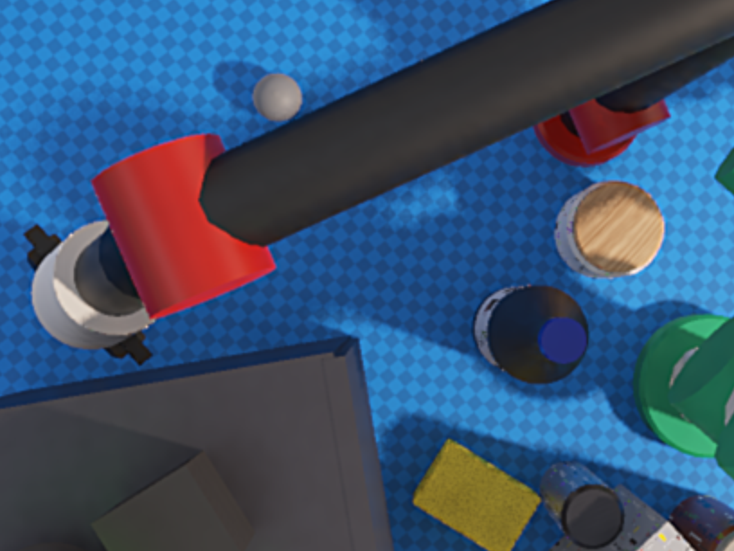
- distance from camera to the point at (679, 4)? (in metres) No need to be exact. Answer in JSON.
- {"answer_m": 0.54}
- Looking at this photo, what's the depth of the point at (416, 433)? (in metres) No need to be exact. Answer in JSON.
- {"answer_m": 1.00}
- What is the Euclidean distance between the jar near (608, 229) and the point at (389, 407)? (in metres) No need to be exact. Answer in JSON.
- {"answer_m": 0.26}
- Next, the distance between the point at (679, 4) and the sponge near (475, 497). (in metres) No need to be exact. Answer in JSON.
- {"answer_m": 0.54}
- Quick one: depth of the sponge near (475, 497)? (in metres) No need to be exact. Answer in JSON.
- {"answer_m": 0.97}
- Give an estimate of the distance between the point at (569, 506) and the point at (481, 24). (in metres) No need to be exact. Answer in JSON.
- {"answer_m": 0.45}
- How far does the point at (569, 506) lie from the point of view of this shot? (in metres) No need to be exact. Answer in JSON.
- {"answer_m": 0.87}
